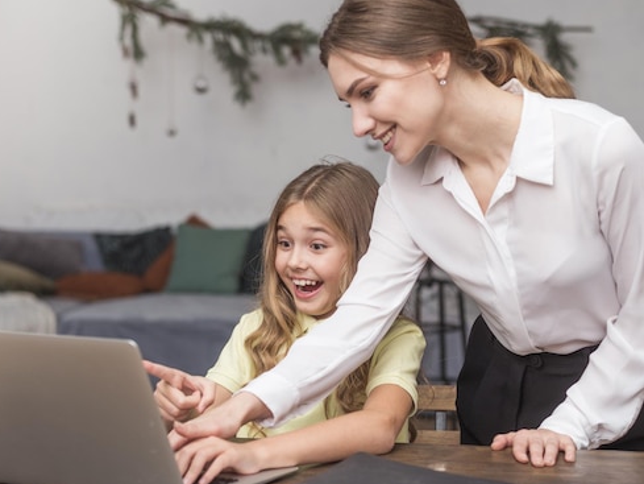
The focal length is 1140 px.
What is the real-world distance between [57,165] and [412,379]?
16.3 feet

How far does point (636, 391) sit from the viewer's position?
1.64 meters

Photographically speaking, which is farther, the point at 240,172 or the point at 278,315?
the point at 240,172

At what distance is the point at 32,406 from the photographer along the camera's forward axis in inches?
49.5

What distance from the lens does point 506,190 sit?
1.64 m

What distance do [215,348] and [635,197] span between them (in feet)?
11.7

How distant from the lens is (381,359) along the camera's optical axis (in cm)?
184

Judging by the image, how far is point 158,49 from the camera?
6222mm

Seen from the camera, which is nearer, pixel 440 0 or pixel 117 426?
pixel 117 426

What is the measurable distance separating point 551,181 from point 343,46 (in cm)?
35

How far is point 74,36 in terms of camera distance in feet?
20.7

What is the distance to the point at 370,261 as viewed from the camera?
174 centimetres

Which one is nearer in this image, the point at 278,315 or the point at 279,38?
the point at 278,315

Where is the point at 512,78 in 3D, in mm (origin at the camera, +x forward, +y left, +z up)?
(1752, -292, 250)

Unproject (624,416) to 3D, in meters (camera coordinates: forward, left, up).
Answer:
(1.65, -0.44, -0.25)

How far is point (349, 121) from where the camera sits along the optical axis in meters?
6.22

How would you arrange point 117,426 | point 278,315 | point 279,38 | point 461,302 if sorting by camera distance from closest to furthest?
point 117,426 < point 278,315 < point 461,302 < point 279,38

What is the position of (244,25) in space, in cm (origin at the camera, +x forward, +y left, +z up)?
(595, 41, 113)

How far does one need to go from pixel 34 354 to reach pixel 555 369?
91 centimetres

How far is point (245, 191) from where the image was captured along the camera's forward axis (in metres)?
6.25

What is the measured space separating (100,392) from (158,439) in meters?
0.08

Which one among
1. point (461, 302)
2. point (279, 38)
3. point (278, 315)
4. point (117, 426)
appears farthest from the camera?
point (279, 38)

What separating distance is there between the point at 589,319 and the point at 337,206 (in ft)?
1.64
